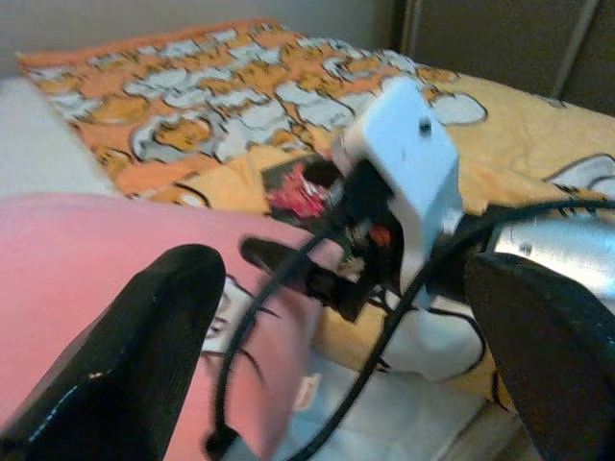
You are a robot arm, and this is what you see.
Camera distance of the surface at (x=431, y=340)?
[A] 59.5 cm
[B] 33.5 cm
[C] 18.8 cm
[B] 33.5 cm

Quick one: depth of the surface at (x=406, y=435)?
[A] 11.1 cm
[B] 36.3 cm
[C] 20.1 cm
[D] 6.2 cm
[B] 36.3 cm

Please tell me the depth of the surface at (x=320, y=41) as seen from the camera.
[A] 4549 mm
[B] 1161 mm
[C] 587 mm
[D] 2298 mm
[B] 1161 mm

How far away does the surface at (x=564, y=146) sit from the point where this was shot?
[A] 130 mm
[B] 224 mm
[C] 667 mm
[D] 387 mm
[C] 667 mm

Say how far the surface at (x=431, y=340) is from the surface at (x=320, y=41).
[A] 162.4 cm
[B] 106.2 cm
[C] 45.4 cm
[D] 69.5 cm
[B] 106.2 cm

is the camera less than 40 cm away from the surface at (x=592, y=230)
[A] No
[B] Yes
[B] Yes

